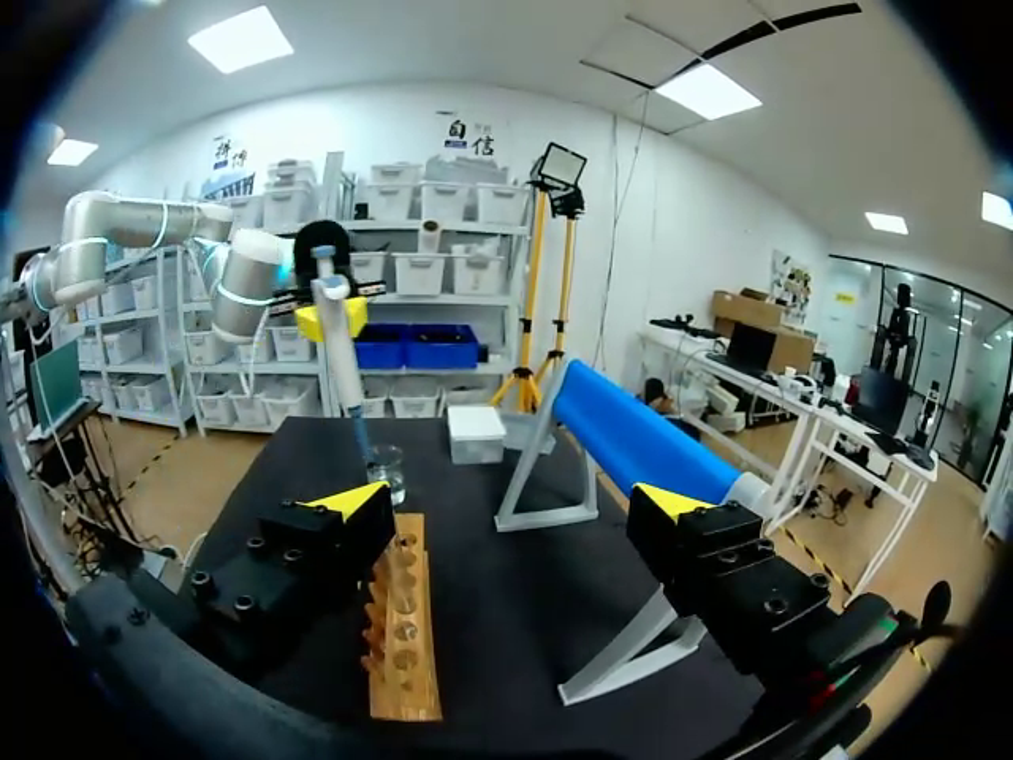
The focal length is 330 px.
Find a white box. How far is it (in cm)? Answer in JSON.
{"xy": [477, 428], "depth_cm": 64.2}
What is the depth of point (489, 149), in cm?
205.9
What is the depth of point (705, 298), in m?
2.877
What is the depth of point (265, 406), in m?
1.677
